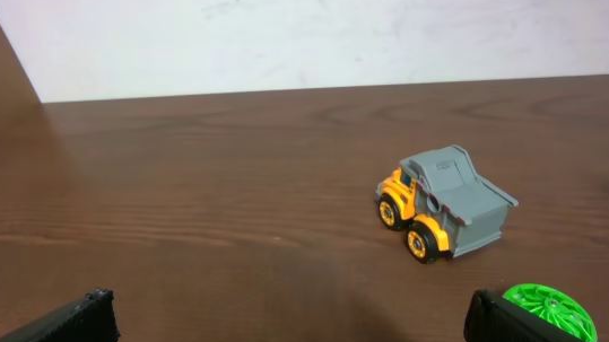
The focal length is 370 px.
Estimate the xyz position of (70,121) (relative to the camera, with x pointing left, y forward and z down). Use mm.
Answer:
(388, 585, -82)

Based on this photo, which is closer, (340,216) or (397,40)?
(340,216)

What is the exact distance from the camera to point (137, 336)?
26.1 cm

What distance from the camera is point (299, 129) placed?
0.501 metres

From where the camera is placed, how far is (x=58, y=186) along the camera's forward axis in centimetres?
42.9

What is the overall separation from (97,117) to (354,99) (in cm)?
41.6

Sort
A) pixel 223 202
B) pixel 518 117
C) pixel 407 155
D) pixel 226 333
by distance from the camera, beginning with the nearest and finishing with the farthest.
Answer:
1. pixel 226 333
2. pixel 223 202
3. pixel 407 155
4. pixel 518 117

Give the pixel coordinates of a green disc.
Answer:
(550, 310)

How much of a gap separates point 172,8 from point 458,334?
559 mm

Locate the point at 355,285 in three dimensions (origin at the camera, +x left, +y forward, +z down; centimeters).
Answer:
(-4.0, 28.9, 9.0)

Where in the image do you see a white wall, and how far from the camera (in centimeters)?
(315, 27), 55.5 centimeters

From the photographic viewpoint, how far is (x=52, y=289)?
11.84 inches

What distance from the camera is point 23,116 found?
2.015 ft

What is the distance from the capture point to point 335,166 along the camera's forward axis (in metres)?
0.425

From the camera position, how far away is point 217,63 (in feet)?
1.955

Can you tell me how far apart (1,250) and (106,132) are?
0.785ft

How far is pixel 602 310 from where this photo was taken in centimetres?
25.9

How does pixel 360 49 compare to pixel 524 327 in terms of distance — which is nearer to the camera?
pixel 524 327

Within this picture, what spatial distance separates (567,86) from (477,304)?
0.589 metres
